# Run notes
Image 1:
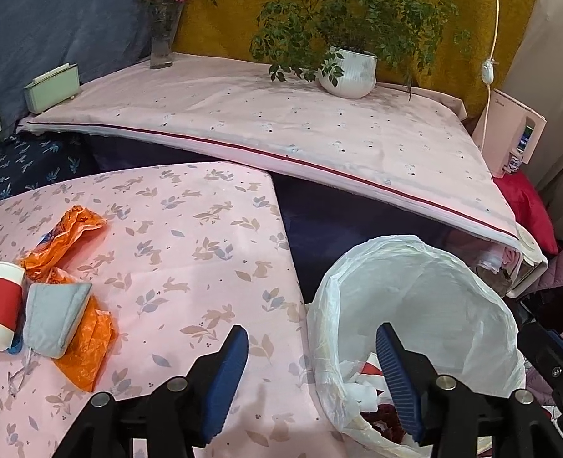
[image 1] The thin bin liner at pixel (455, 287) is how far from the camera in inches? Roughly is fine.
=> 12 inches
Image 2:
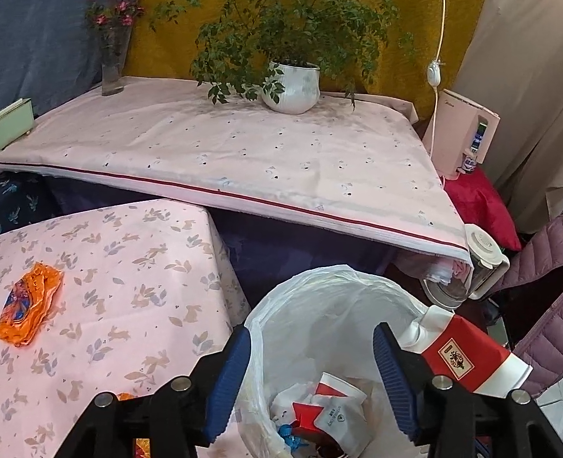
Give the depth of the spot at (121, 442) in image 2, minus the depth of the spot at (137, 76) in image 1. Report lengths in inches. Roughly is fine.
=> -30 inches
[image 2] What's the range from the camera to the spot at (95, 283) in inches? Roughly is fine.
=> 12 inches
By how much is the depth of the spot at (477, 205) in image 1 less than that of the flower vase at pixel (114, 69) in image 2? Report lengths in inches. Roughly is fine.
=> 18 inches
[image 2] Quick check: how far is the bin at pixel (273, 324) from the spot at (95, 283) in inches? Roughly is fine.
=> 9 inches
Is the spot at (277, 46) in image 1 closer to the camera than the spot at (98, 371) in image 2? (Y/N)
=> N
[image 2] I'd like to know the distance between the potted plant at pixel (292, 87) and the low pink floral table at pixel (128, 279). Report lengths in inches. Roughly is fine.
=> 23 inches
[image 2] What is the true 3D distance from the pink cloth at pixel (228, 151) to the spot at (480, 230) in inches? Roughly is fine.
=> 25 inches
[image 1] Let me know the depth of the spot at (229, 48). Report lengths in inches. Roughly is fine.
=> 39 inches
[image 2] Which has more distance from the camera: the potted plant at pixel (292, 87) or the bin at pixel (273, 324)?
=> the potted plant
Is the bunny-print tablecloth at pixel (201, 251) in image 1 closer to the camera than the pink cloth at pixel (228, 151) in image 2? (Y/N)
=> Y
